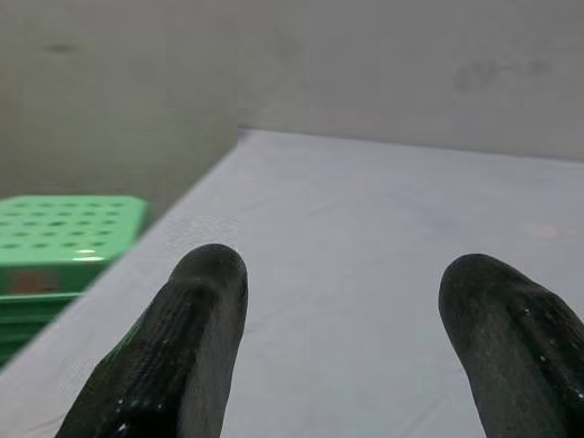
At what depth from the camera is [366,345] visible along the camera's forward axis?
10.76 inches

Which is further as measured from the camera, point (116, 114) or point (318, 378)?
point (116, 114)

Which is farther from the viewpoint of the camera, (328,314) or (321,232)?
(321,232)

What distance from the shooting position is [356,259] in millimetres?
384

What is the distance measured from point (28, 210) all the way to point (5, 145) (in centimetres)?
24.7

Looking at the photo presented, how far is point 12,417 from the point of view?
0.690ft

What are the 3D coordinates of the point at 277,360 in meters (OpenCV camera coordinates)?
(-0.008, 0.080, 0.256)

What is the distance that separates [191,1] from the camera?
84.6cm

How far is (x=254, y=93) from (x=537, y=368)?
2.873 ft

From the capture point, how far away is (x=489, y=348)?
0.253 feet

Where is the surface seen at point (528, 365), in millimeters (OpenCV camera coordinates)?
(35, 22, 65)

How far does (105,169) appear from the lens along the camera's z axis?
0.961 meters

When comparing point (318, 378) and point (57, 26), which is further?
point (57, 26)

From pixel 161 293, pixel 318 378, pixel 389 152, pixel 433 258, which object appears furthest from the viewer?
pixel 389 152

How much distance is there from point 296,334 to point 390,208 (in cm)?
27.2

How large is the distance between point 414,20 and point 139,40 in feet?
1.692

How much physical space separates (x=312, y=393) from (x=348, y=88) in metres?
0.735

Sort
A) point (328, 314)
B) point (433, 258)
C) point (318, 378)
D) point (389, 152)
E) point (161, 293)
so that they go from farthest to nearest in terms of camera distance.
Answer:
point (389, 152), point (433, 258), point (328, 314), point (318, 378), point (161, 293)

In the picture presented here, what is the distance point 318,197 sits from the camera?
0.534 metres

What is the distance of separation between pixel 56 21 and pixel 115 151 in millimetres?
252

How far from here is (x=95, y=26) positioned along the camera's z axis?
2.835 feet

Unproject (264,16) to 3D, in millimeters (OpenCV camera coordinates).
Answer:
(-51, -375, 849)

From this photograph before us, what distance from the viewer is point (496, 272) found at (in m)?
0.086
